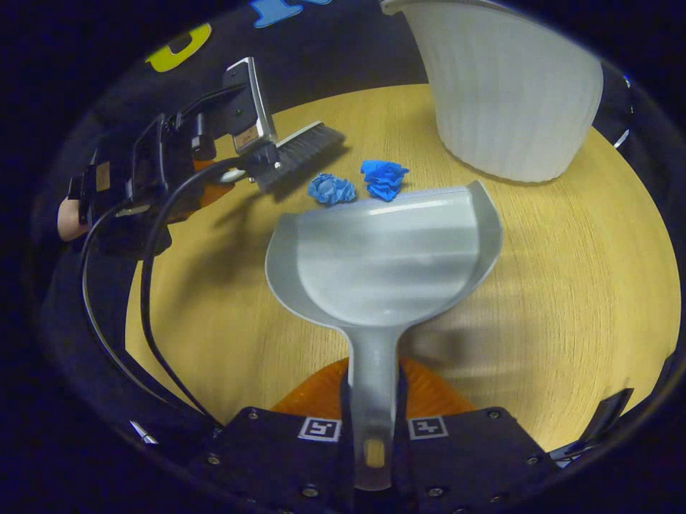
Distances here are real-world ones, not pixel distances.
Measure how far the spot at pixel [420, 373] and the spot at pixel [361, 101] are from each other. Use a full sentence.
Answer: Measured in 3D, the distance from the spot at pixel [420, 373] to the spot at pixel [361, 101] is 52.8 centimeters.
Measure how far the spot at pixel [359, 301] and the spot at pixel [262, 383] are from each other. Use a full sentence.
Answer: Measured in 3D, the distance from the spot at pixel [359, 301] to the spot at pixel [262, 383] is 15.2 centimeters.
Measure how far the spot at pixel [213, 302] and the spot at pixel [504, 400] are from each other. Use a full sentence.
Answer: Measured in 3D, the distance from the spot at pixel [213, 302] to the spot at pixel [504, 400] is 34.9 centimeters.
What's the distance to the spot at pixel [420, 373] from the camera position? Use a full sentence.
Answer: The range from the camera to the spot at pixel [420, 373] is 10.6 centimeters.
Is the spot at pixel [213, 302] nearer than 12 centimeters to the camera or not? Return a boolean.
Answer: false
